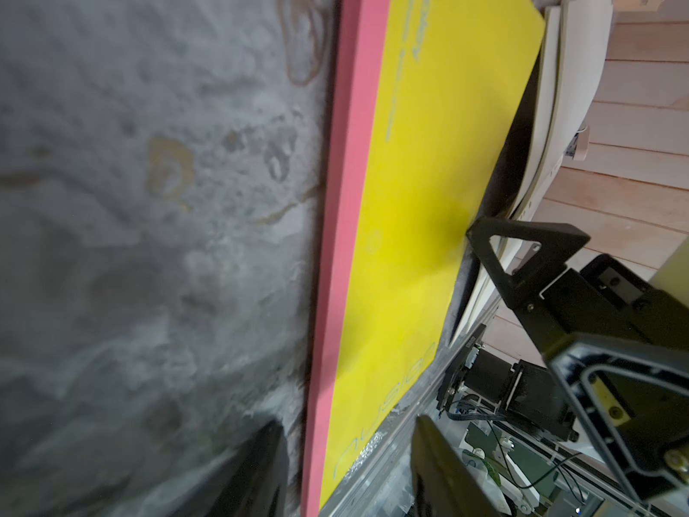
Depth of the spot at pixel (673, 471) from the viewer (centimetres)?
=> It's about 10.2 centimeters away.
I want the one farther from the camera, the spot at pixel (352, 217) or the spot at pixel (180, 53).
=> It would be the spot at pixel (352, 217).
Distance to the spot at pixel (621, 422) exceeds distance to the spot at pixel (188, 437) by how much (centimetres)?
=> 4.6 centimeters more distance.
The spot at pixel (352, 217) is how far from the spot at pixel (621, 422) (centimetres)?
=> Close to 12.8 centimeters.
